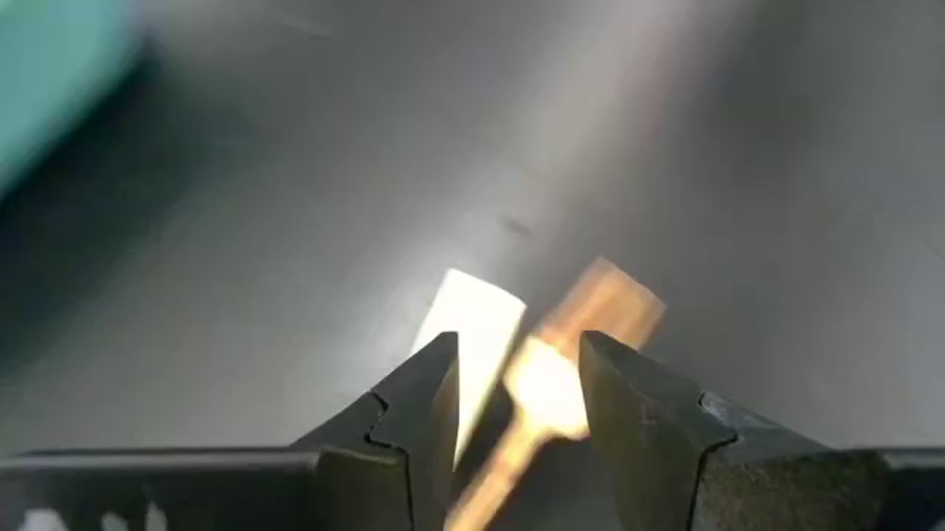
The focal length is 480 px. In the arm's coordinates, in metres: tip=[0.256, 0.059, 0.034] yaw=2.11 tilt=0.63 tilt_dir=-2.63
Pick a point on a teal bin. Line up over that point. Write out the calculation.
Teal bin: pixel (67, 37)
Going straight down, the gripper lands at: (508, 367)
Offset right in the picture ≈ -0.144 m
Offset up in the picture ≈ 0.105 m
Picture right, in the arm's axes = (cos(yaw), sin(yaw)) = (cos(2.11), sin(2.11)) = (-0.513, 0.858)
Picture up, in the arm's axes = (-sin(yaw), cos(yaw)) = (-0.858, -0.513)
Move = offset right * picture right + offset up * picture up = -0.144 * (-0.513, 0.858) + 0.105 * (-0.858, -0.513) = (-0.016, -0.177) m
Goal = tip + move = (0.256, 0.059) + (-0.016, -0.177) = (0.240, -0.118) m
Distance to move = sqrt((-0.016)^2 + (-0.177)^2) = 0.178 m
Already lined up (within 0.02 m)? 0.178 >= 0.02, so no
